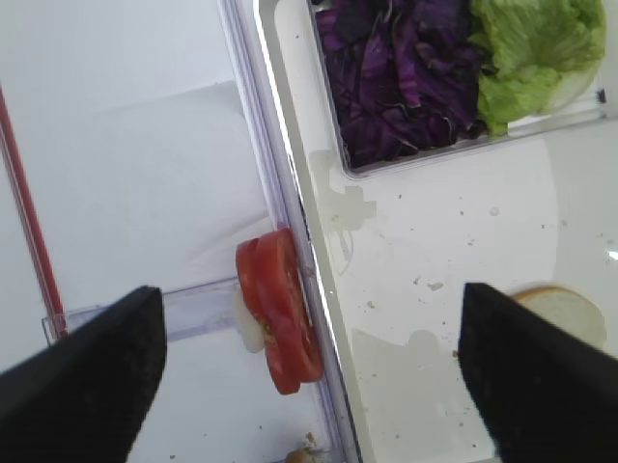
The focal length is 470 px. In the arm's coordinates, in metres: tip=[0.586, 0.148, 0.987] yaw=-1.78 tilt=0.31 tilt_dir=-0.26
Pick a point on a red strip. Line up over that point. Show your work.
Red strip: at (22, 195)
Spot straight below the gripper: (304, 232)
Error right in the image ≈ -0.188 m
Error up in the image ≈ 0.025 m
Image right, in the arm's axes = (cos(yaw), sin(yaw)) = (cos(-1.78), sin(-1.78)) = (-0.208, -0.978)
Image up, in the arm's axes = (-sin(yaw), cos(yaw)) = (0.978, -0.208)
Move = error right × image right + error up × image up = -0.188 × (-0.208, -0.978) + 0.025 × (0.978, -0.208) = (0.064, 0.179) m
New position = tip + move = (0.586, 0.148) + (0.064, 0.179) = (0.650, 0.327) m
Length of the move = √(0.064² + 0.179²) = 0.190 m
Lined up before the move (within 0.02 m)? 0.190 ≥ 0.02, so no
